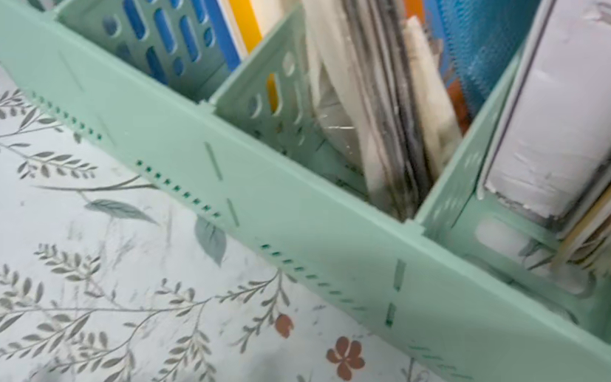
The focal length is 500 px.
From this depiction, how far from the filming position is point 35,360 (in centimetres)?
23.5

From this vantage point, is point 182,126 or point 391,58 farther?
point 182,126

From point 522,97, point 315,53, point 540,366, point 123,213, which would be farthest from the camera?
point 123,213

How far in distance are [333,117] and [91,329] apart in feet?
0.484

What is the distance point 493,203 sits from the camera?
24.7 centimetres

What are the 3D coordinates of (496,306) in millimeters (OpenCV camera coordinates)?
(56, 31, 139)

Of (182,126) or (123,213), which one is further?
(123,213)

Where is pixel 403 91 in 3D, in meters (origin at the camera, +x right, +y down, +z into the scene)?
(0.035, -0.032, 0.173)

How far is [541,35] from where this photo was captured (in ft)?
0.553

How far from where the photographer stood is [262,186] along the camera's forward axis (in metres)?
0.187

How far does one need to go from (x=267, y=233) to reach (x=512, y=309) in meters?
0.114

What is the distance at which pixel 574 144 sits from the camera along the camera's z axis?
7.63 inches

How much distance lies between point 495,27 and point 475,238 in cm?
9.4

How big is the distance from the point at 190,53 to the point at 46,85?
73 millimetres

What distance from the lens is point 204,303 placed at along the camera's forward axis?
24.1 centimetres

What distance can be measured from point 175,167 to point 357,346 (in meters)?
0.113

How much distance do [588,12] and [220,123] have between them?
0.411 feet

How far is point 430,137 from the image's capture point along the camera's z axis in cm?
18.8

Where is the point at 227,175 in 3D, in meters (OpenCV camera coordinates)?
(-0.030, -0.005, 0.200)

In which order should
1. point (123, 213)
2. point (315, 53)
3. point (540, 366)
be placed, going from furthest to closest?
point (123, 213) > point (315, 53) > point (540, 366)

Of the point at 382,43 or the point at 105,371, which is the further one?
the point at 105,371

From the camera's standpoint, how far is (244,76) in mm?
189

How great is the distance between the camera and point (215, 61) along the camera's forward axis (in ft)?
0.992
